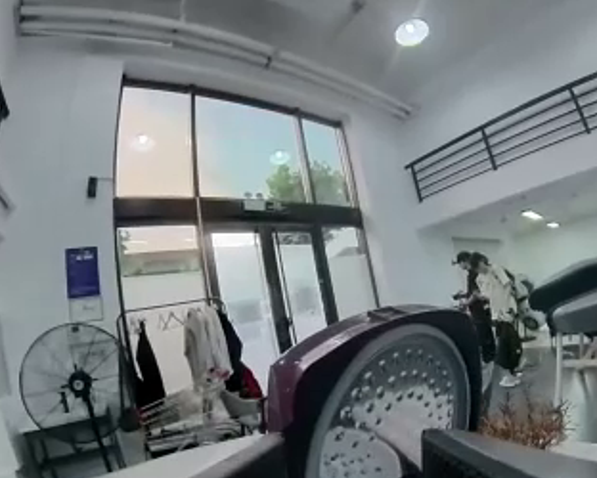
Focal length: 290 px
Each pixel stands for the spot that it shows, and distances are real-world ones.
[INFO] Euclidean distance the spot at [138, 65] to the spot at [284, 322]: 12.4 feet
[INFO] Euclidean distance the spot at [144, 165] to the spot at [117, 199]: 1.8 feet
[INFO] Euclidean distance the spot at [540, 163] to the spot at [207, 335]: 16.2 feet
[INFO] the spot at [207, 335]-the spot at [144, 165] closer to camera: the spot at [207, 335]
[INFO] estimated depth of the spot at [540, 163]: 11.1 feet
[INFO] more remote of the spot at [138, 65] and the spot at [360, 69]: the spot at [360, 69]
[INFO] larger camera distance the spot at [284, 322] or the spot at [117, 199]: the spot at [284, 322]
